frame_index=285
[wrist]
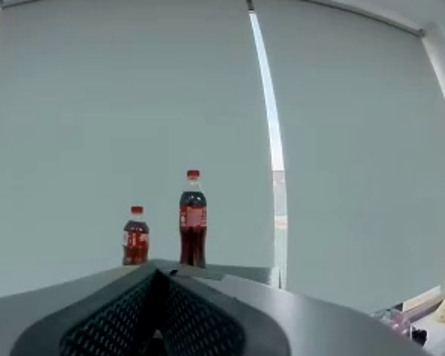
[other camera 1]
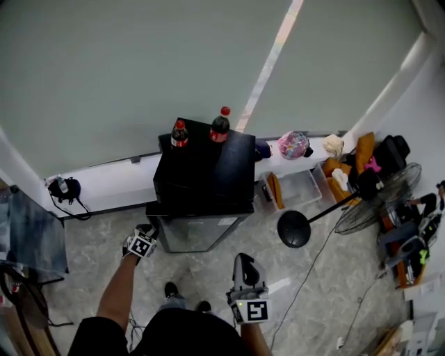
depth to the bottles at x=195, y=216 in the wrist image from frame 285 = 18.7 inches
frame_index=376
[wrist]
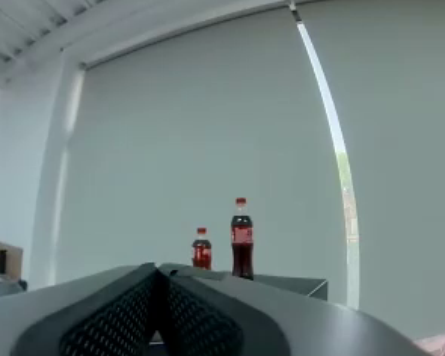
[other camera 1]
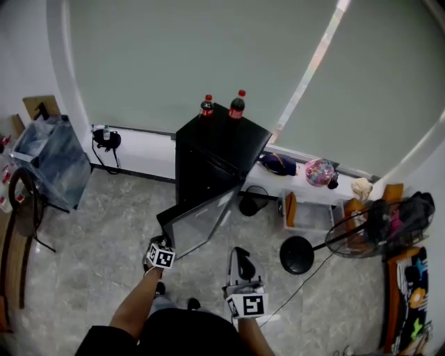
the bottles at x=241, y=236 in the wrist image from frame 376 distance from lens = 24.7 inches
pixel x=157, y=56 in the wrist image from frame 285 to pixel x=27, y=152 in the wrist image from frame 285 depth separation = 8.7 inches
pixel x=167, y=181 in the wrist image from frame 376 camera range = 48.3 inches
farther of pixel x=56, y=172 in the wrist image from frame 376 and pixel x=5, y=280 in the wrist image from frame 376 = pixel x=56, y=172 in the wrist image from frame 376
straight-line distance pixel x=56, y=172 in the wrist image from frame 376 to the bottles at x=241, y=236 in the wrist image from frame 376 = 55.8 inches
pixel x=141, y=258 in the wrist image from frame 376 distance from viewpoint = 46.0 inches
